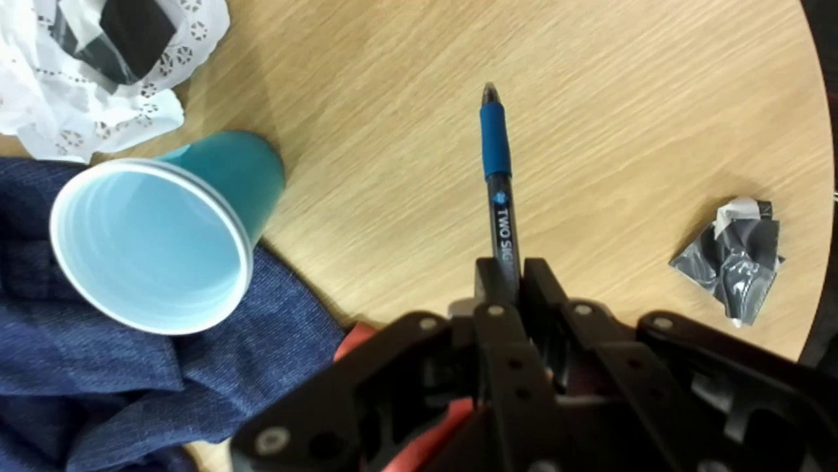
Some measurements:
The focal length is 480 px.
<question>Ignore everything else; how wide is the crumpled wrapper located at (733, 259)? No need to be exact. Use a full sentence.</question>
<answer>The true width of the crumpled wrapper located at (733, 259) is 66 mm.</answer>
<question>Could you work out the distance between the pen located at (499, 189) and the crumpled wrapper located at (733, 259)? No need to be exact. Use a full sentence.</question>
<answer>As the crow flies, the pen located at (499, 189) to the crumpled wrapper located at (733, 259) is 250 mm.</answer>
<question>What distance separates the crumpled wrapper located at (733, 259) from the camera? No need to be exact. Use a full sentence.</question>
<answer>The crumpled wrapper located at (733, 259) appears at a camera distance of 334 mm.</answer>
